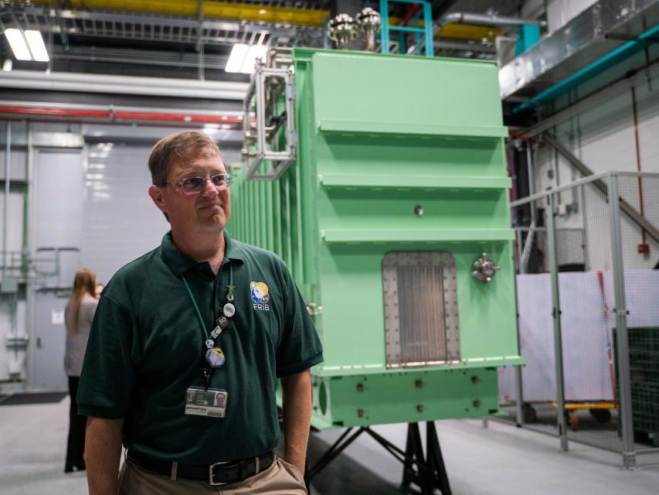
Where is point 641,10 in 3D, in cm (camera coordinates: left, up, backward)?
(-348, 264, -677)

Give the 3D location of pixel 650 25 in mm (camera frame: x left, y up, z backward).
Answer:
(-3771, 2606, -7119)

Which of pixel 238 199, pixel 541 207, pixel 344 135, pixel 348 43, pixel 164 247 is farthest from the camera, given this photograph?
pixel 541 207

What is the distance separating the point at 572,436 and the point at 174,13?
8.17 m

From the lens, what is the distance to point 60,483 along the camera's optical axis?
5.81m

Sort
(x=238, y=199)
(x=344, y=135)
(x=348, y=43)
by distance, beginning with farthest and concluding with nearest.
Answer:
(x=238, y=199)
(x=348, y=43)
(x=344, y=135)

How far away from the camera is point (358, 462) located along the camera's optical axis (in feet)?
20.6

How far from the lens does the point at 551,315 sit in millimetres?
7669

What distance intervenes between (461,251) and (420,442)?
180cm

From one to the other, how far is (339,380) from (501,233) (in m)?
1.55

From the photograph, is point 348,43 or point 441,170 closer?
point 441,170

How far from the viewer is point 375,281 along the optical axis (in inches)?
164

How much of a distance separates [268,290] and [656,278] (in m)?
6.25

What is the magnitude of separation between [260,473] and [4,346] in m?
12.7

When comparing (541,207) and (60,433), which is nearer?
(60,433)

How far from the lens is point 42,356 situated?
41.6ft

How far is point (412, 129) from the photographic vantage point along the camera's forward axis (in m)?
4.22

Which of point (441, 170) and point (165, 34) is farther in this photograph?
point (165, 34)

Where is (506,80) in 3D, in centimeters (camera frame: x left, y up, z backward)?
(-278, 263, -956)

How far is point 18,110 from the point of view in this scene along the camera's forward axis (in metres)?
10.8

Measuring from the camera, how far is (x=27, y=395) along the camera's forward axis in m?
11.8

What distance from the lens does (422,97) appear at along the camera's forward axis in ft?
14.2

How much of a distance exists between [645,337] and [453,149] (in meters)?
3.71
